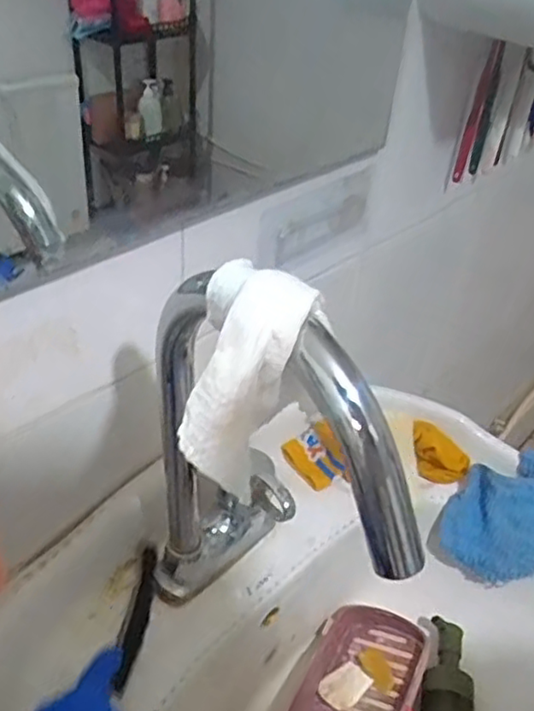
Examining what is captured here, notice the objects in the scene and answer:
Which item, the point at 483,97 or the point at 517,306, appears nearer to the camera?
the point at 483,97

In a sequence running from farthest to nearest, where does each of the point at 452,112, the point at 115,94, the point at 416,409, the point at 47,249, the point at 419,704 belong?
the point at 115,94
the point at 452,112
the point at 416,409
the point at 419,704
the point at 47,249

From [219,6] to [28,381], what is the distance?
262.4 cm

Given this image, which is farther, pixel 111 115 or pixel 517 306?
pixel 111 115

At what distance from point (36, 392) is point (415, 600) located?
1.415 ft

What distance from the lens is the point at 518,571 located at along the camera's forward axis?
616 mm

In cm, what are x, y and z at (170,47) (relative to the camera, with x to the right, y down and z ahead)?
(-35.7, -113.6, 243.7)

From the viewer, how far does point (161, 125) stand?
2453mm

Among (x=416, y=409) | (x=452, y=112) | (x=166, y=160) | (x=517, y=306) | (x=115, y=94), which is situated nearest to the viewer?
(x=416, y=409)

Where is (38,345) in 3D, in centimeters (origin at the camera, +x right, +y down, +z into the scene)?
(-14.5, -0.7, 41.6)

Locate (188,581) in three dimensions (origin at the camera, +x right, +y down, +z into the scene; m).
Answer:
(-0.063, 0.182, 0.527)

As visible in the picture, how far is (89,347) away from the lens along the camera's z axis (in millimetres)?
448

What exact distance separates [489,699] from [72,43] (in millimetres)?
2277

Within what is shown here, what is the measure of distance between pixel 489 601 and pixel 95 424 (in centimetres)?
41.2

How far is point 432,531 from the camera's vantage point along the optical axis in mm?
647

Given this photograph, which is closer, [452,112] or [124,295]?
[124,295]

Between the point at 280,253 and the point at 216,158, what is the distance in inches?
87.52

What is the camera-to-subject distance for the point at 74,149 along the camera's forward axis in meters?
2.210

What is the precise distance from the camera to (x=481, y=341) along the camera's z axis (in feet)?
5.539

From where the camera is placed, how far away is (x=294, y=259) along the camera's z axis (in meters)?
0.587

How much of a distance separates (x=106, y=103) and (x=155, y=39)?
1.153 ft

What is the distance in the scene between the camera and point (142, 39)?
7.937 feet

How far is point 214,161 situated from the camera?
2.664m
